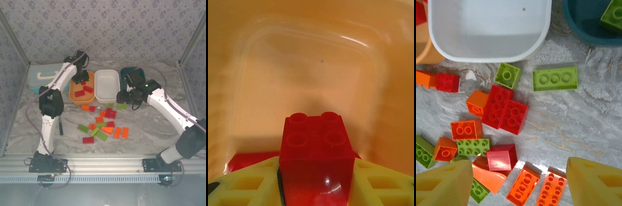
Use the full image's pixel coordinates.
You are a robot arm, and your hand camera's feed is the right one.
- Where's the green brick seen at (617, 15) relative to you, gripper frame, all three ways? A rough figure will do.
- 12 centimeters right; 8 centimeters up; 16 centimeters forward.
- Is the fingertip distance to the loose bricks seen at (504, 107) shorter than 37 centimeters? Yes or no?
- Yes.
